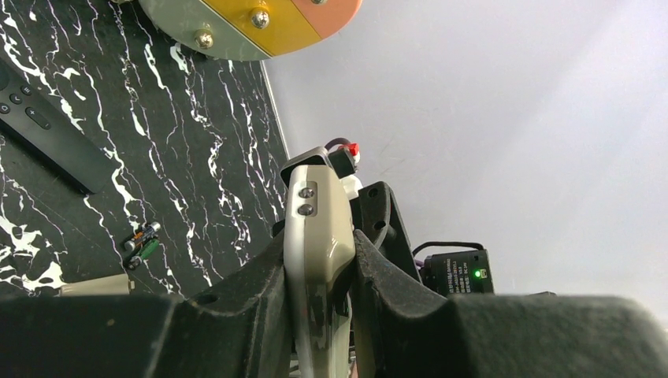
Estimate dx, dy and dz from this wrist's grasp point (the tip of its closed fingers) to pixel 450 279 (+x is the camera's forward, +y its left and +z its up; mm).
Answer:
(127, -103, -54)

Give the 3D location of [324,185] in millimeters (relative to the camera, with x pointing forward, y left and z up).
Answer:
(114, 1, 2)

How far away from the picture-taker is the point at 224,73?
54.3 cm

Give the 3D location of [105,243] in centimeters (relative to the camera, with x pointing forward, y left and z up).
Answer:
(31.7, 20.8, -4.8)

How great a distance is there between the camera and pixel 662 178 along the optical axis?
0.60 m

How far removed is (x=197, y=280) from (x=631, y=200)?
75.8cm

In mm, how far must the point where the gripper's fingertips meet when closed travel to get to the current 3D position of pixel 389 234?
91

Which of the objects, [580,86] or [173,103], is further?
[580,86]

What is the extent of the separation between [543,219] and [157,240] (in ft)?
2.28

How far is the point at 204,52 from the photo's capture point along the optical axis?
17.70 inches

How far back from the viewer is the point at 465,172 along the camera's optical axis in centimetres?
69.3

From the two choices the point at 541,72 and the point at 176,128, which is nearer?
the point at 176,128

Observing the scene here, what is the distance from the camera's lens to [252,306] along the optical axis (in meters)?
0.06

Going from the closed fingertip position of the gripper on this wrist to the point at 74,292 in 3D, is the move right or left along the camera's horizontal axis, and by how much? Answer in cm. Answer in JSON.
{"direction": "left", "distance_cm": 21.0}

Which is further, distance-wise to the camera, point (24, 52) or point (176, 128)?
point (176, 128)

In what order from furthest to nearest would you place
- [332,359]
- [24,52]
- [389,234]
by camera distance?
1. [24,52]
2. [389,234]
3. [332,359]

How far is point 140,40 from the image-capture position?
1.283 feet

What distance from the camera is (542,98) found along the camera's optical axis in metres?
0.61

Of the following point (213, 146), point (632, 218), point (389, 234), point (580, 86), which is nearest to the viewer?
point (389, 234)

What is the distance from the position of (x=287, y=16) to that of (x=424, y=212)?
500 millimetres

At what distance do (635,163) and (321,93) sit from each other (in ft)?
1.96

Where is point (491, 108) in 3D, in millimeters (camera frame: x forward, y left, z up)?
(640, -308, 159)

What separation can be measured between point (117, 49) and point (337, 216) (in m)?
0.38

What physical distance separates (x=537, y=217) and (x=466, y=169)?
0.564 feet

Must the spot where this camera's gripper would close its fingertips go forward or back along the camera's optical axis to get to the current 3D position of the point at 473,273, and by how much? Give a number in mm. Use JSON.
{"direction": "forward", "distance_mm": 124}

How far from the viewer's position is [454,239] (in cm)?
74.8

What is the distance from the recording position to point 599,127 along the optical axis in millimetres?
595
